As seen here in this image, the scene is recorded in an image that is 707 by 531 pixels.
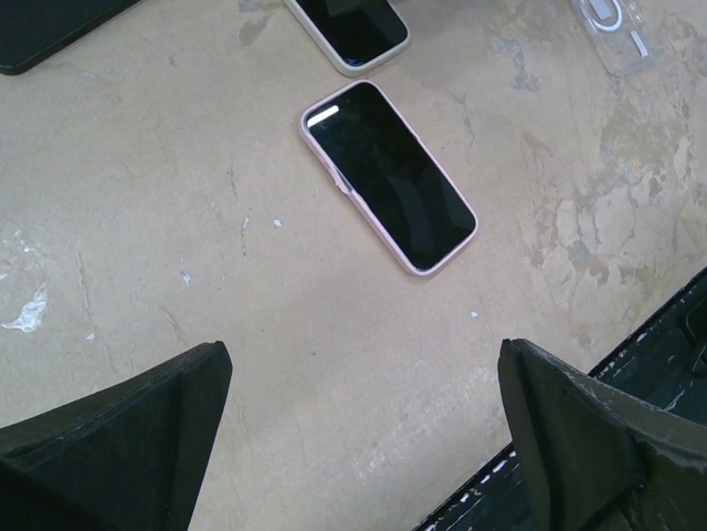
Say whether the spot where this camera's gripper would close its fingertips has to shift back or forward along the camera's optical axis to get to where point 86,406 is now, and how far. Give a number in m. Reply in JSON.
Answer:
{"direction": "back", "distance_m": 0.053}

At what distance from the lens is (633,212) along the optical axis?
0.434m

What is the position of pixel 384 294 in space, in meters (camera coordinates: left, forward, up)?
(-0.024, 0.350, -0.022)

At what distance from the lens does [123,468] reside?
0.300ft

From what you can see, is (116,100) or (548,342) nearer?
(116,100)

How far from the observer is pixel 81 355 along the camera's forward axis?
0.293 meters

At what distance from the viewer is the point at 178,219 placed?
0.324 m

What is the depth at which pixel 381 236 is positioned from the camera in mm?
354

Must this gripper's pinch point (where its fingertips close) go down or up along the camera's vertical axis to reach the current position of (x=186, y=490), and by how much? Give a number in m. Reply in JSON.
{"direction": "down", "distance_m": 0.029}

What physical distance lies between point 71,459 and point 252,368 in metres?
0.243

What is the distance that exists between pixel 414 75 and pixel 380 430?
0.937ft

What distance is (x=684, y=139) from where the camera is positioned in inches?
18.71

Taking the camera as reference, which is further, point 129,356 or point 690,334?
point 690,334

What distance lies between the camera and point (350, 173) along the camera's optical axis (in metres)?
0.351

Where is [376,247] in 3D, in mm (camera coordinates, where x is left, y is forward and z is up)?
(-18, 357, 14)

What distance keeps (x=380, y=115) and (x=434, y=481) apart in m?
0.274

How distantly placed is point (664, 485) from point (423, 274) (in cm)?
29.1

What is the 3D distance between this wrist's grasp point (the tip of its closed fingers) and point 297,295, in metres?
0.190

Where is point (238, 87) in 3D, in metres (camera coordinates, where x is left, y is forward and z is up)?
(0.084, 0.354, 0.129)

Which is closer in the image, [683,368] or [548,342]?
[548,342]

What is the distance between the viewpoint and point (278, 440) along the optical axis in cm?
31.1

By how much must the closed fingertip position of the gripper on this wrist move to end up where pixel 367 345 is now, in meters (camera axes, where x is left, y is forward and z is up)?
(-0.006, 0.191, -0.031)

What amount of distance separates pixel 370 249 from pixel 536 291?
14.7 centimetres

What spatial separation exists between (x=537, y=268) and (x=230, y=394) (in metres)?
0.261

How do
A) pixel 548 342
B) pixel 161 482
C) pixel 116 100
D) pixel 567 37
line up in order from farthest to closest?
pixel 567 37, pixel 548 342, pixel 116 100, pixel 161 482

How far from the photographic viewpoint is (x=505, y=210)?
0.394 metres

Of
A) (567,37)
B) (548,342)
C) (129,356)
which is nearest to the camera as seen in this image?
(129,356)
